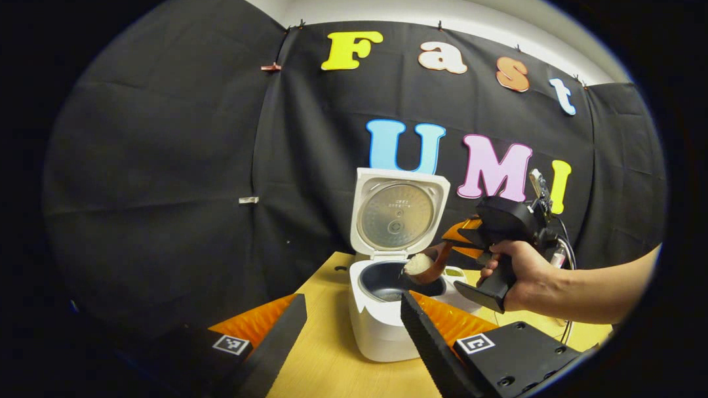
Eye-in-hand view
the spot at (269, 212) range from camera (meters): 0.94
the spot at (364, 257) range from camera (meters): 0.58
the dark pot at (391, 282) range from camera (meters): 0.54
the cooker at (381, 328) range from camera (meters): 0.27
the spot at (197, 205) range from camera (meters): 0.61
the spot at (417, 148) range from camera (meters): 0.84
